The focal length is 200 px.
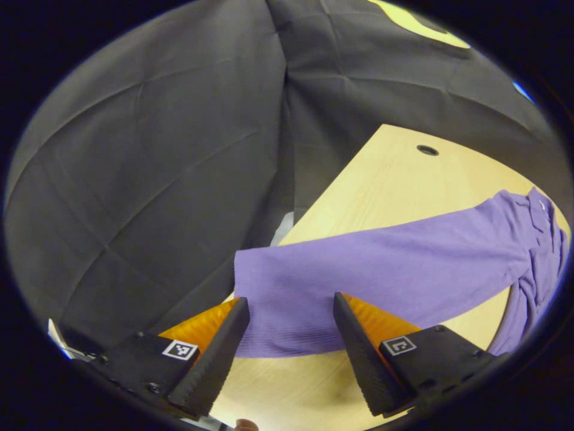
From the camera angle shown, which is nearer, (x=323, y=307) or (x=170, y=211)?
(x=323, y=307)

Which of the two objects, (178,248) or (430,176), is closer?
(430,176)

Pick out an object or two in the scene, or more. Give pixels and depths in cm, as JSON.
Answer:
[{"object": "purple sleeve", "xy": [383, 269], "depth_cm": 15.9}, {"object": "table", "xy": [383, 173], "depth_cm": 28.4}]

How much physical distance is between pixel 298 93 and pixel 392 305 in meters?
0.939

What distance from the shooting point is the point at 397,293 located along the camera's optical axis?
13.9 cm

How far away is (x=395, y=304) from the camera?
131 mm

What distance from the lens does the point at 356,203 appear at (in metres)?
0.238

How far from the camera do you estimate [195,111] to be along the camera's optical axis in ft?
1.541

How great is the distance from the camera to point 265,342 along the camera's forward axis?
0.120m

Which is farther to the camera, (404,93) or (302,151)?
(302,151)

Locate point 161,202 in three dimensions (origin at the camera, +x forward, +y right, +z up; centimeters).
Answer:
(49.0, -38.3, 4.9)

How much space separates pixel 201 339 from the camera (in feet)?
0.244

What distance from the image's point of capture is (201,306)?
2.303 feet

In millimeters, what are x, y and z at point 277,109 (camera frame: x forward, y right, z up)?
(741, -43, 545)

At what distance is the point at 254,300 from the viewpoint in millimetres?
149

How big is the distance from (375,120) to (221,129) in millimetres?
579

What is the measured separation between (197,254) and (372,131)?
871 mm

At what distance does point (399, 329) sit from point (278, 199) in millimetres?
883
